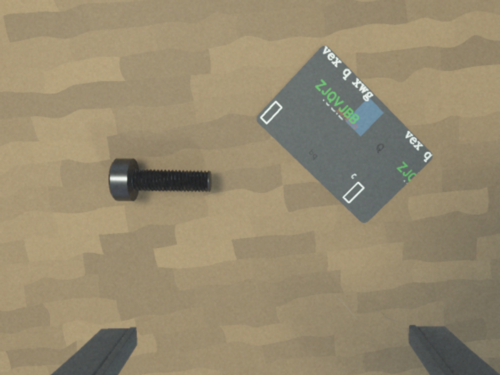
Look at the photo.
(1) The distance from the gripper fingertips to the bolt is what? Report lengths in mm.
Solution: 145 millimetres.
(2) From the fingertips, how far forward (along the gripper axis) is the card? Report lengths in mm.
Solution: 139 millimetres.
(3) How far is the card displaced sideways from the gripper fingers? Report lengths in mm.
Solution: Right by 40 millimetres.
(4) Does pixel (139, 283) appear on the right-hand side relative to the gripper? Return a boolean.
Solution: False
